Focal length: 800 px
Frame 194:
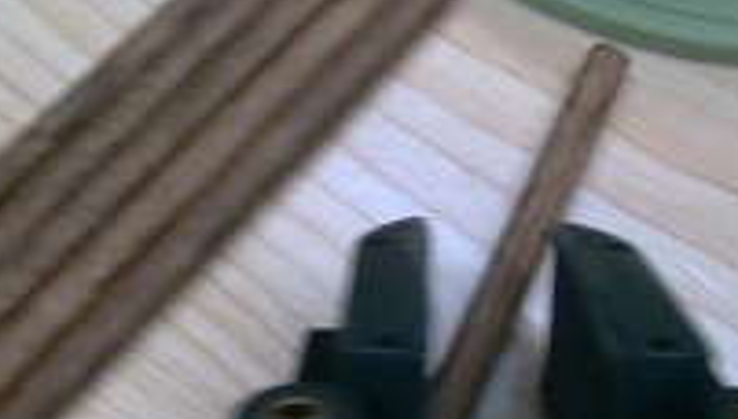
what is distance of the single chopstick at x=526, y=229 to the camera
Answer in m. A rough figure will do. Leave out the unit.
0.12
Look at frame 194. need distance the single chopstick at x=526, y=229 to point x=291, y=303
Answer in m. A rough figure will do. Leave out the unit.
0.04
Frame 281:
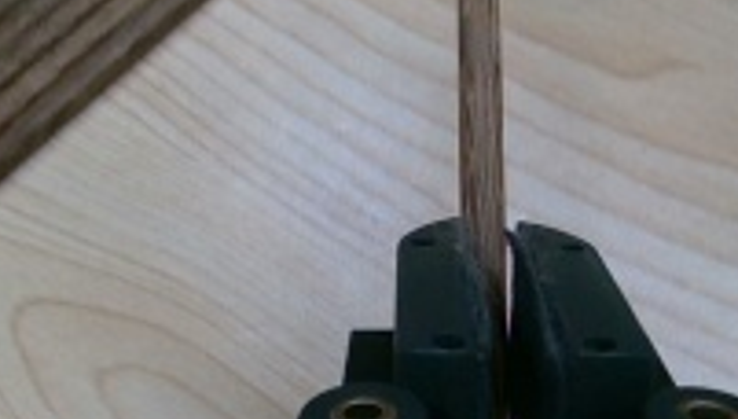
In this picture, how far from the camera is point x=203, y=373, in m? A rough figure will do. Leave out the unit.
0.14
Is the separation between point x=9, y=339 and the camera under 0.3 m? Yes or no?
yes
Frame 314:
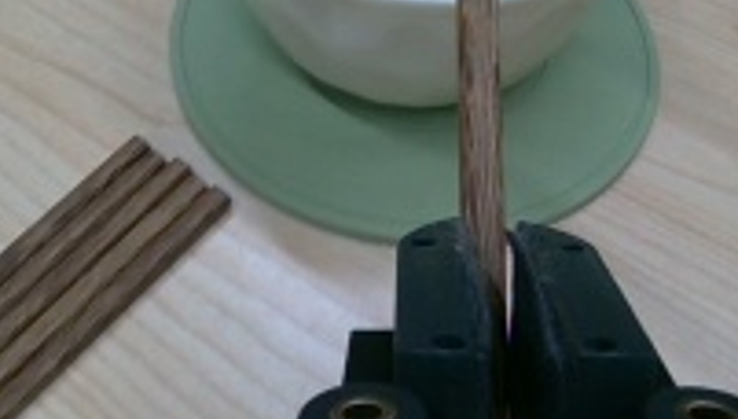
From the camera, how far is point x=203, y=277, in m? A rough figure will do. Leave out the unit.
0.22
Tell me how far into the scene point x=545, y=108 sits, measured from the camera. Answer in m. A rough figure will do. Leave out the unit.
0.25
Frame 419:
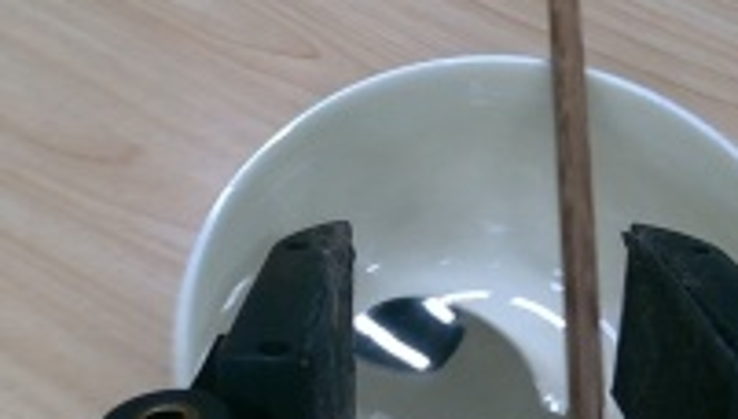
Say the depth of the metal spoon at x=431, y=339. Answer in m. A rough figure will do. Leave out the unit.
0.19
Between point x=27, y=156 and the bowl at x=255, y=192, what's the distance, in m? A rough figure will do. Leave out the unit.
0.12
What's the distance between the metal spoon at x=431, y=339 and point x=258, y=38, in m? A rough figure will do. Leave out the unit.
0.13
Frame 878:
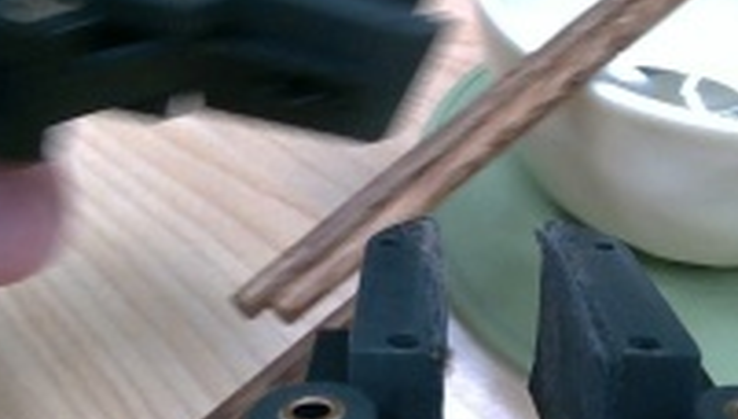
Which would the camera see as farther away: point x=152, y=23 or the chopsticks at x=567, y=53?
chopsticks at x=567, y=53
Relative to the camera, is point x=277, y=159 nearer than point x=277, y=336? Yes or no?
no
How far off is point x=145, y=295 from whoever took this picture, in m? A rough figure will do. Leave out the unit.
0.21
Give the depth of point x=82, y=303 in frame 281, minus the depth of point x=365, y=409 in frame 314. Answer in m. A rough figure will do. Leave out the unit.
0.08
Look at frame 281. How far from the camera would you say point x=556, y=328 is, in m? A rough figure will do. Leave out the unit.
0.08
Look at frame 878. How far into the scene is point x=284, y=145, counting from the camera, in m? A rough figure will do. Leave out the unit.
0.25
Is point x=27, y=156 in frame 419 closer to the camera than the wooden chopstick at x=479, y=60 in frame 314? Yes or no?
no
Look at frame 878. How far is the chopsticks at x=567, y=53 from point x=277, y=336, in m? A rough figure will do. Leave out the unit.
0.10
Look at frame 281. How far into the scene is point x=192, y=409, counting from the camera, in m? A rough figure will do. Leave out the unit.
0.14
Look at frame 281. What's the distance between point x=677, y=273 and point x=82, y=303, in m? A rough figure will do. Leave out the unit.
0.11
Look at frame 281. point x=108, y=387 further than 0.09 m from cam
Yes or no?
yes
